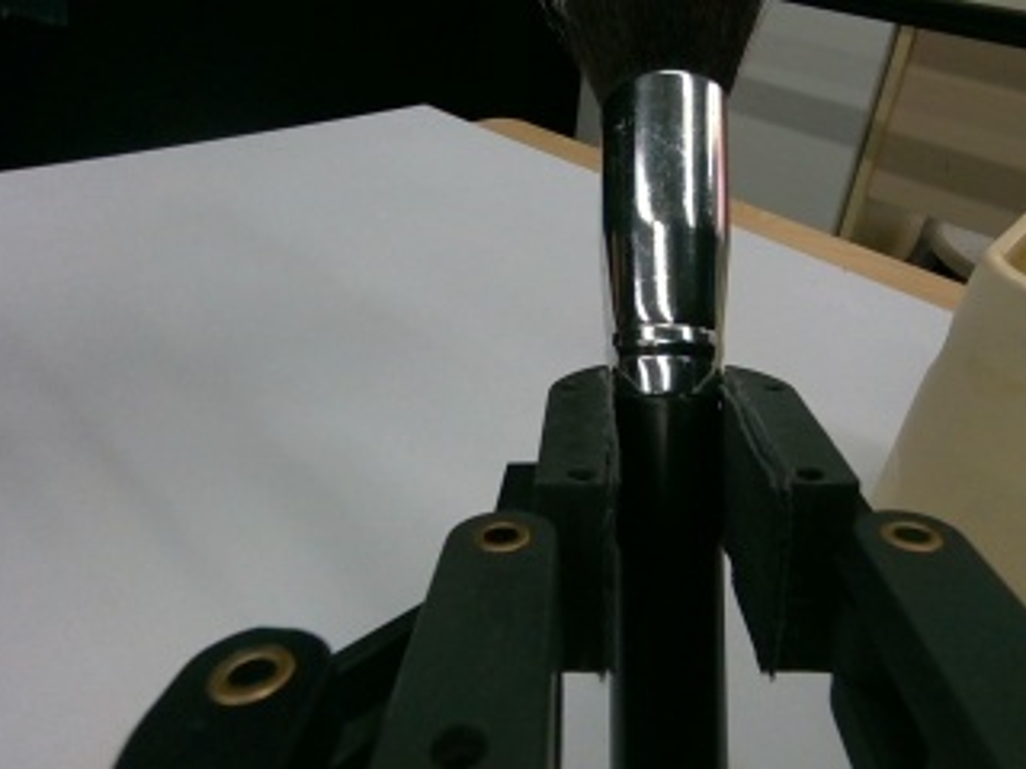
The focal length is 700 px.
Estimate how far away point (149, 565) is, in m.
0.202
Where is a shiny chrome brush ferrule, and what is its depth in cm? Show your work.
Position in the image: (662, 116)
Edges: (665, 72), (665, 392)
Size in pixels = 392 - 72 = 320 px
Actual size: about 4.1 cm
Distance = focal length * actual size / size in pixels = 700 * 4.1 / 320 = 9.0 cm
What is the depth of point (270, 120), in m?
1.191
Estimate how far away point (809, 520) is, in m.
0.071
